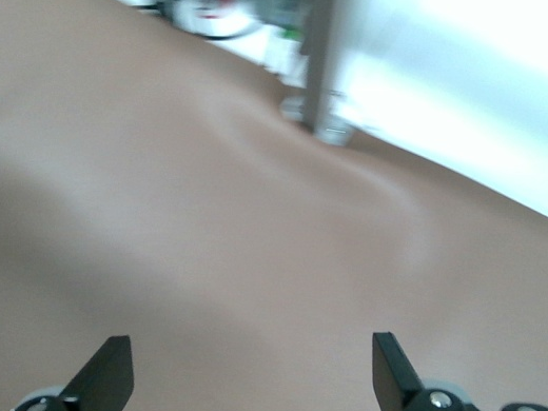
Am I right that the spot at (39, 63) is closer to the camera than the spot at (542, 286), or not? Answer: No.
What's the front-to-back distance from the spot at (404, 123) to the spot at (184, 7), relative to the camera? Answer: 8 cm.
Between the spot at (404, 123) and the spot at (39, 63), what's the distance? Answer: 50 cm.
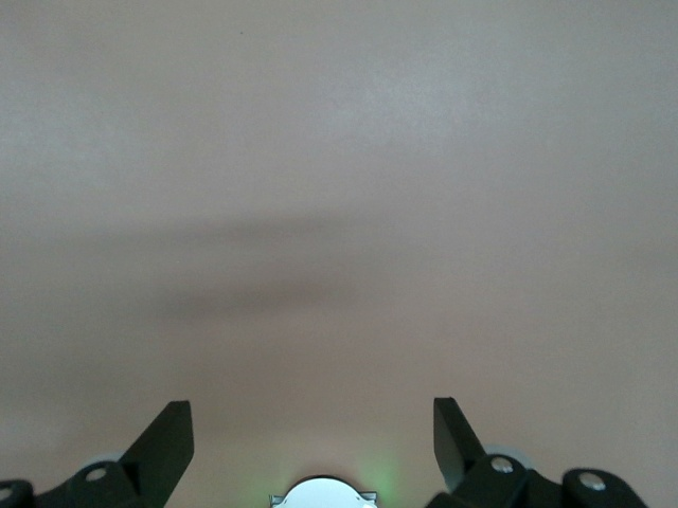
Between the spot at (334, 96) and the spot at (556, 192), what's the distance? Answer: 34 cm.
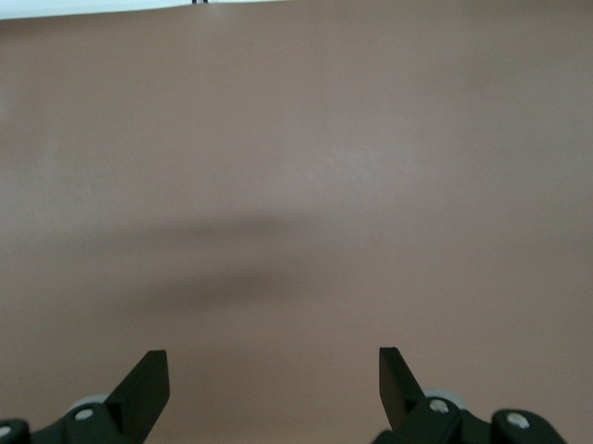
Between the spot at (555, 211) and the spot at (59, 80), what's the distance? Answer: 78 cm.
